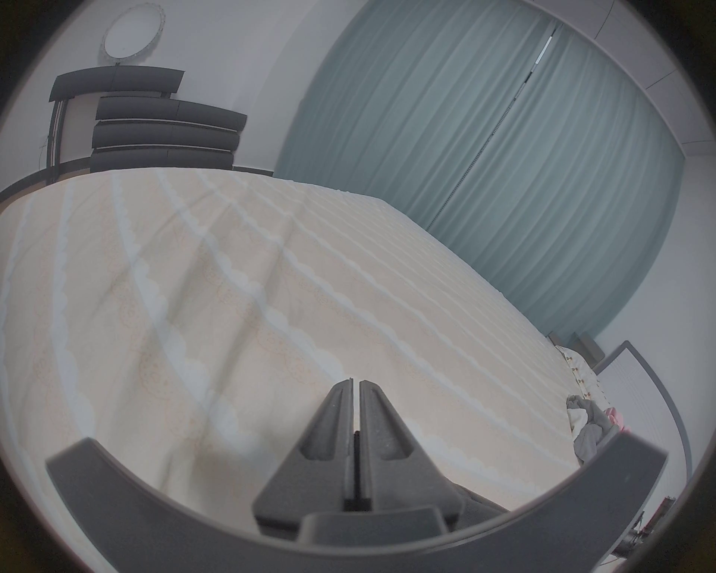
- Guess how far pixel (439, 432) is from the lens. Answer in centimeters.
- The depth is 13.8 centimeters.
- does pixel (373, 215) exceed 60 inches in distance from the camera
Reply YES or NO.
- NO
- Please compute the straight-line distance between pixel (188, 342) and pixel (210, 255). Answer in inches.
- Straight line: 3.8 inches.
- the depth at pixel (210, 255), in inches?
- 6.2 inches from the camera.
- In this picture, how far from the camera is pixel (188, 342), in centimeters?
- Pixel (188, 342) sits about 9.7 centimeters away.
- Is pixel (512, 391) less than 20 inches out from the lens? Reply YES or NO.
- YES
